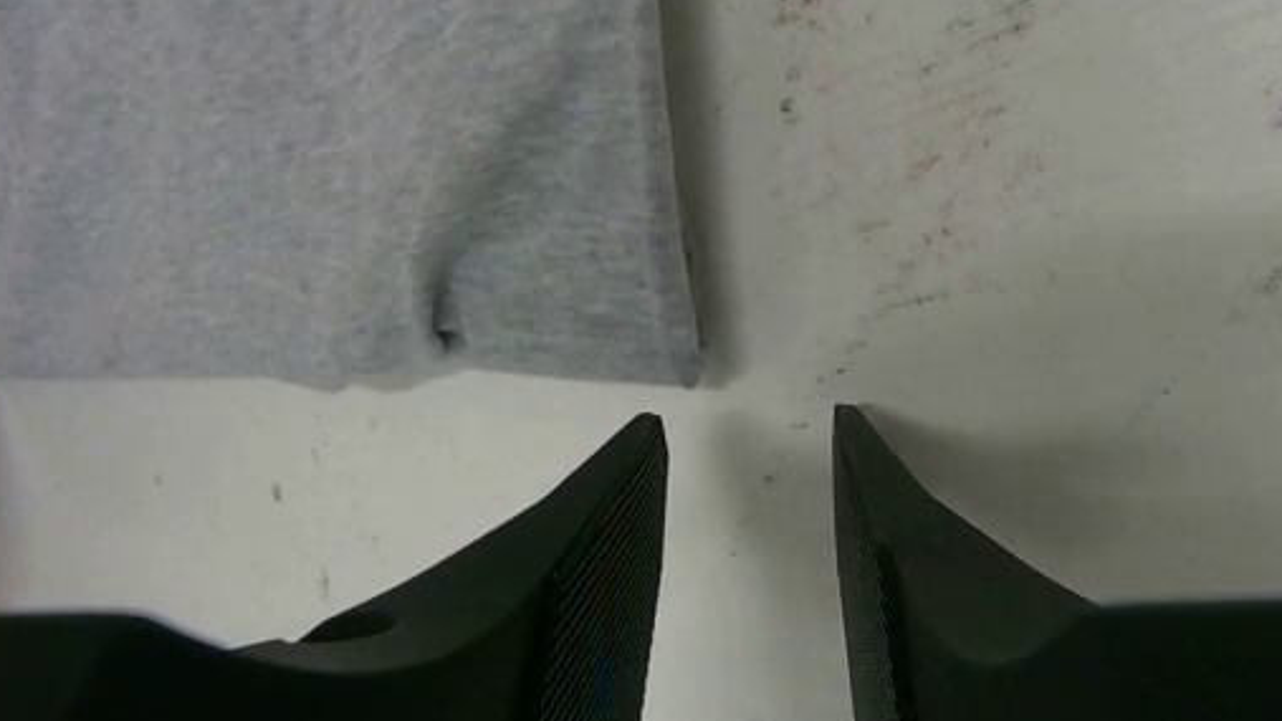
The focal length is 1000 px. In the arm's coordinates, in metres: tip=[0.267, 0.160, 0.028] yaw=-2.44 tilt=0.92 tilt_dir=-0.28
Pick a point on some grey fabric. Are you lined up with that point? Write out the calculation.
Grey fabric: pixel (317, 122)
Going straight down, the gripper lands at: (787, 416)
Offset right in the picture: about -0.118 m
Offset up in the picture: about 0.049 m
Picture right, in the arm's axes = (cos(yaw), sin(yaw)) = (cos(-2.44), sin(-2.44)) = (-0.764, -0.645)
Picture up, in the arm's axes = (-sin(yaw), cos(yaw)) = (0.645, -0.764)
Move = offset right * picture right + offset up * picture up = -0.118 * (-0.764, -0.645) + 0.049 * (0.645, -0.764) = (0.122, 0.039) m
New position = tip + move = (0.267, 0.160) + (0.122, 0.039) = (0.389, 0.199) m
Distance to move = sqrt(0.122^2 + 0.039^2) = 0.128 m
Lined up (within 0.02 m)? 0.128 >= 0.02, so no
